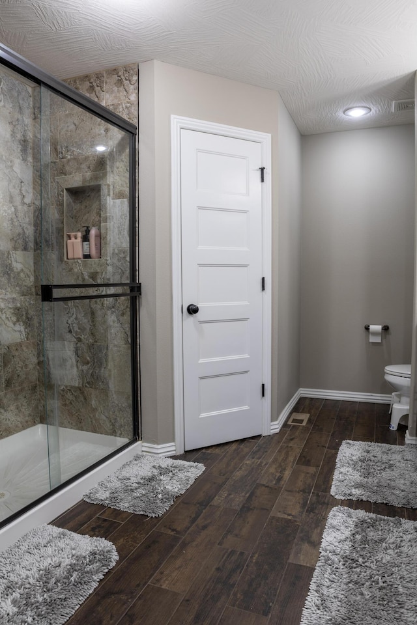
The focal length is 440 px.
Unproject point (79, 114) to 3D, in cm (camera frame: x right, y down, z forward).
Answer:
(-68, -105, 231)

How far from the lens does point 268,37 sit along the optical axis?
2418 mm

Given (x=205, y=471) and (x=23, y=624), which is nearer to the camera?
(x=23, y=624)

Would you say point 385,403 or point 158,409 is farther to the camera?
point 385,403

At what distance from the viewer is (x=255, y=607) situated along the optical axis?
60.5 inches

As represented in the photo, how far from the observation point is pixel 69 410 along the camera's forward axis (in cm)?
233

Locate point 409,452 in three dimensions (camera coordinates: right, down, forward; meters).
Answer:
(1.30, 0.90, 2.82)

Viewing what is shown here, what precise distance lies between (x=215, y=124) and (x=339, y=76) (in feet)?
2.90

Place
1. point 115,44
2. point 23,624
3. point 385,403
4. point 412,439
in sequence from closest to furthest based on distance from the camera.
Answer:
point 23,624 < point 115,44 < point 412,439 < point 385,403

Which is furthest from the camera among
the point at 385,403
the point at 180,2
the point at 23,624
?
the point at 385,403

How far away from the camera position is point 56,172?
7.17ft

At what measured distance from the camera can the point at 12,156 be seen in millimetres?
2646

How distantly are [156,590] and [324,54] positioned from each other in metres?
2.90

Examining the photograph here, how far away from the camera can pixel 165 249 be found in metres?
2.77

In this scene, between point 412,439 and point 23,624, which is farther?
point 412,439

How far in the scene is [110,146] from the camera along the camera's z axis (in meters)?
2.57

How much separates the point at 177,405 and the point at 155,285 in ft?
2.60

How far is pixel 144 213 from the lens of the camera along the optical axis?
9.04 ft

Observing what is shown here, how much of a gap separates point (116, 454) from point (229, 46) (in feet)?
8.12

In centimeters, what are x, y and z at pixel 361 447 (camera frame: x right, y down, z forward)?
(102, 90, 291)

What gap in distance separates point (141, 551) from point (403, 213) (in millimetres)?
3413

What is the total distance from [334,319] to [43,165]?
2.92 meters

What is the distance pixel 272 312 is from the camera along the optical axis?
3186mm
